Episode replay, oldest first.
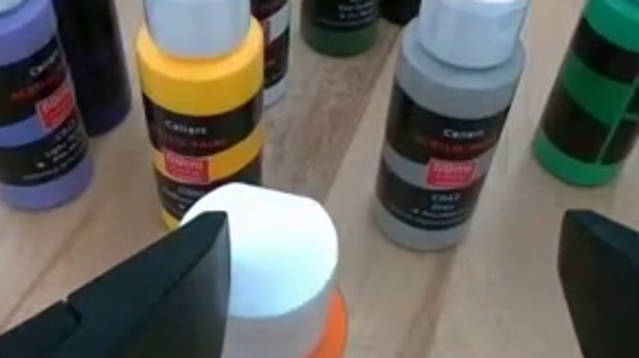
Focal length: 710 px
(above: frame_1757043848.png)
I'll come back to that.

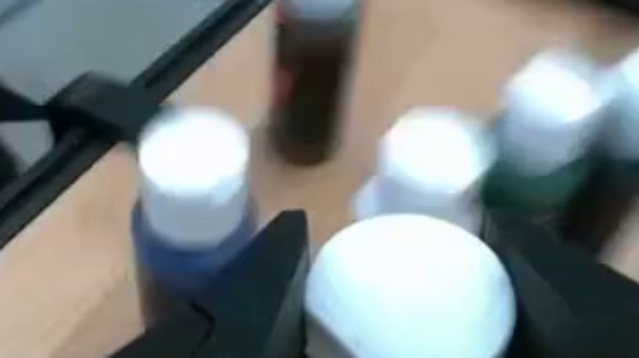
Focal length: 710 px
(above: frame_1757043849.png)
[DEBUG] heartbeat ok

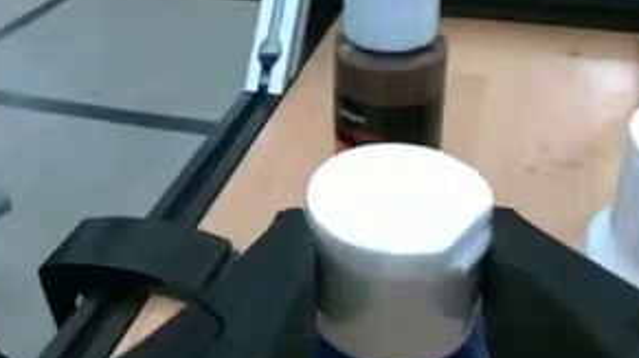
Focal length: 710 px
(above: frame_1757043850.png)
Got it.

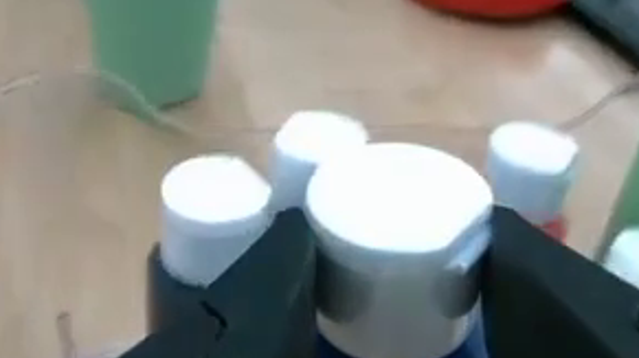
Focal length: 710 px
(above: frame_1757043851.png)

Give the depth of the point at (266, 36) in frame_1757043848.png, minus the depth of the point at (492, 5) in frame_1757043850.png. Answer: -0.146 m
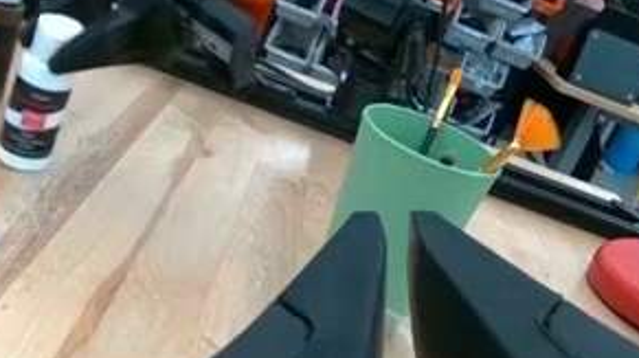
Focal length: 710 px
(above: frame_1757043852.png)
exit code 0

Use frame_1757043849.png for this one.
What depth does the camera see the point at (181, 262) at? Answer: About 0.181 m
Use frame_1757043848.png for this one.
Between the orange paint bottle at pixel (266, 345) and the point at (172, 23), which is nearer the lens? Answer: The orange paint bottle at pixel (266, 345)
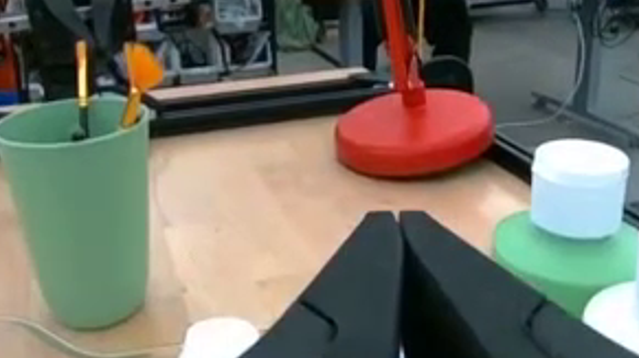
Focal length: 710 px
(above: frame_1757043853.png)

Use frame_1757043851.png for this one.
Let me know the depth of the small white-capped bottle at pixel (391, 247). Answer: About 0.094 m
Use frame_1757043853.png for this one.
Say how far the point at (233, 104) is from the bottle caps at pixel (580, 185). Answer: About 0.597 m
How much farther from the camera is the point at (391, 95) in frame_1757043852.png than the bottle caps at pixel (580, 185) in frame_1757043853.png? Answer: 0.522 m
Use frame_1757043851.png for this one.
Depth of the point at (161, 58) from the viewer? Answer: About 0.381 m
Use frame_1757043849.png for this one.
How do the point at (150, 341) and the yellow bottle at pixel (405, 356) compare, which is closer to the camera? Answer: The point at (150, 341)
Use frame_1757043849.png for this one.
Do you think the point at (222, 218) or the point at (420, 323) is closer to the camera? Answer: The point at (420, 323)
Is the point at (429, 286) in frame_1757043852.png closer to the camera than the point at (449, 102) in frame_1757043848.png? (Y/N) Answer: Y
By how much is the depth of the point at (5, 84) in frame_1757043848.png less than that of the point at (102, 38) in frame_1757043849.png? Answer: 1.396 m
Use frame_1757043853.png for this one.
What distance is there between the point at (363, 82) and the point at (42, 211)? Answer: About 0.494 m
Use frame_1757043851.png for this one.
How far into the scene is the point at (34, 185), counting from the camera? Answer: About 0.335 m
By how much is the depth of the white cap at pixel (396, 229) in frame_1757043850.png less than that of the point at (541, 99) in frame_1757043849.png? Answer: 0.107 m
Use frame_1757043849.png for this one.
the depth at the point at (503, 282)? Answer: About 0.094 m
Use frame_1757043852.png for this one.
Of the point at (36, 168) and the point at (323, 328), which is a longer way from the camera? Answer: The point at (36, 168)
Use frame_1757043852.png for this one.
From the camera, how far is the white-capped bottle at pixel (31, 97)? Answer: About 0.428 m
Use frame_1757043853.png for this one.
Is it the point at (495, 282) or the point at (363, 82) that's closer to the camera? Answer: The point at (495, 282)
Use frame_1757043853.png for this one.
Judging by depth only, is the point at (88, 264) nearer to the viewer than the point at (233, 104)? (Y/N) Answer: Y
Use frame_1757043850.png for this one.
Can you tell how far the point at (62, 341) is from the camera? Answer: About 0.216 m
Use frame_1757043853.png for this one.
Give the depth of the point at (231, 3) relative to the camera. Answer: About 2.219 m
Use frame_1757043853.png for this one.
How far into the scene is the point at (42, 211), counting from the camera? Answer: About 0.391 m
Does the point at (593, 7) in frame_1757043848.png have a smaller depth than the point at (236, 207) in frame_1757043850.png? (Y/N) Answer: Y
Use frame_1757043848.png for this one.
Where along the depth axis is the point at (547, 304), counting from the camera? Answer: About 0.226 m
